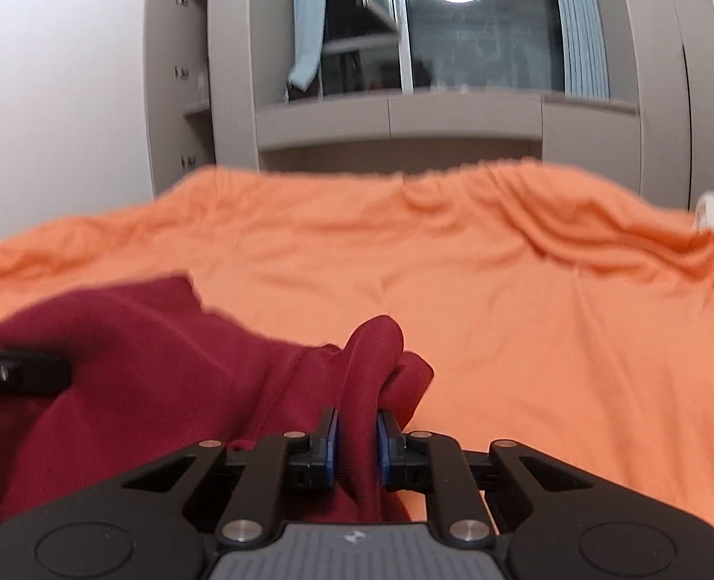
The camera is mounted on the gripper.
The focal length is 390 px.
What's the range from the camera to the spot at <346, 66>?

88.2 inches

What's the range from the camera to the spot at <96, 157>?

58.8 inches

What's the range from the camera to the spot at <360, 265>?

23.4 inches

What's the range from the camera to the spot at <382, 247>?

26.8 inches

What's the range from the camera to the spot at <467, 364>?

13.2 inches

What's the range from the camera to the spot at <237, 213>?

43.2 inches

